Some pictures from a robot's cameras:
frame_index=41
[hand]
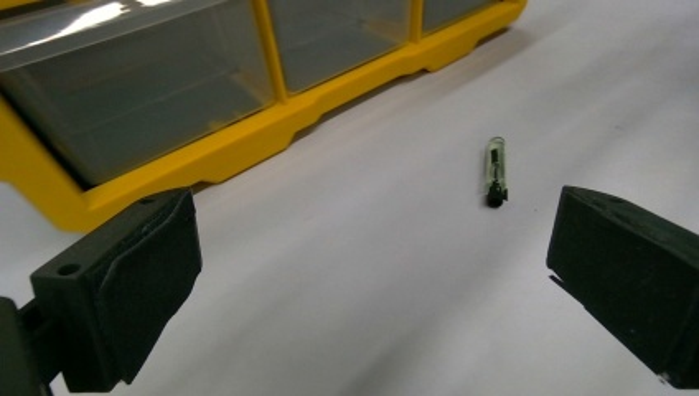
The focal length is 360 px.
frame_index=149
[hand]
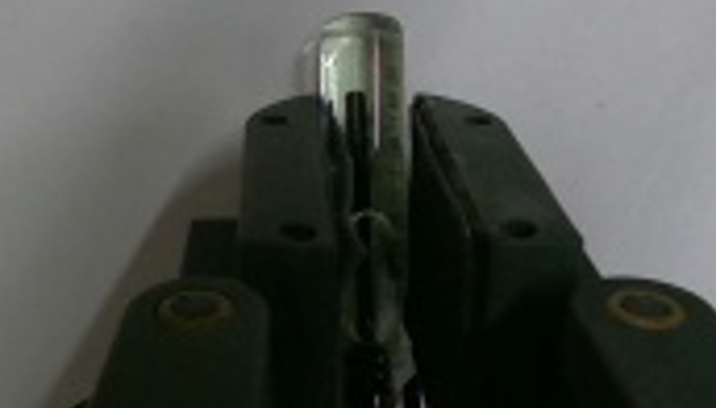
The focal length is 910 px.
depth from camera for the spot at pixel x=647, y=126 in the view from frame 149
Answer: 11.7cm
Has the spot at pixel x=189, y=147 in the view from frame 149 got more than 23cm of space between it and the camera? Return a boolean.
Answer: false
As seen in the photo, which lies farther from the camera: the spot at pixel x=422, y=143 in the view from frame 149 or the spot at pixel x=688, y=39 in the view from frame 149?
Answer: the spot at pixel x=688, y=39 in the view from frame 149
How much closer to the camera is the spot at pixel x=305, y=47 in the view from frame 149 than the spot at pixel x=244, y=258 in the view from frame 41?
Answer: 5.9cm
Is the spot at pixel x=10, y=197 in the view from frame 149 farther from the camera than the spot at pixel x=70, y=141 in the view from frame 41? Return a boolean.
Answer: false
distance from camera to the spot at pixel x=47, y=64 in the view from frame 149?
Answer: 11.4cm
